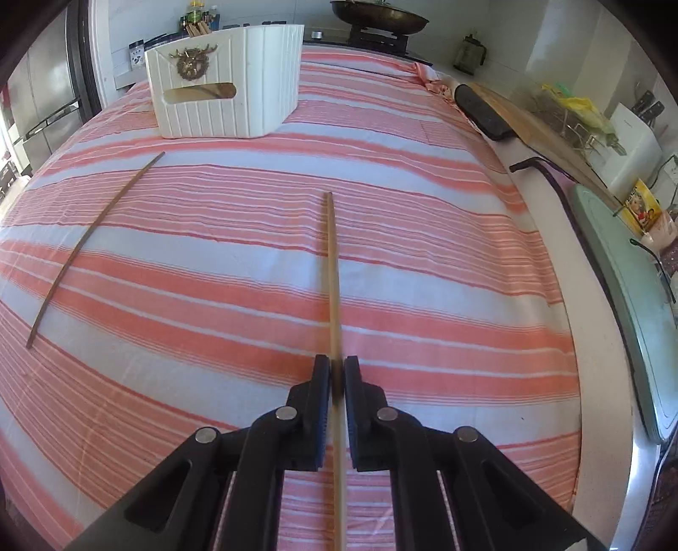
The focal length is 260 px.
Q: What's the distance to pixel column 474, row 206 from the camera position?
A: About 0.207 m
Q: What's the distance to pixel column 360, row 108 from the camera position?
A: About 0.294 m
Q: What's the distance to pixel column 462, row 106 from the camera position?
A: About 0.355 m
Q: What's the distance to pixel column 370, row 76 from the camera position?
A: About 0.420 m
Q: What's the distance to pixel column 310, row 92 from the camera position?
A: About 0.312 m
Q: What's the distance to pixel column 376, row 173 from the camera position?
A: About 0.212 m
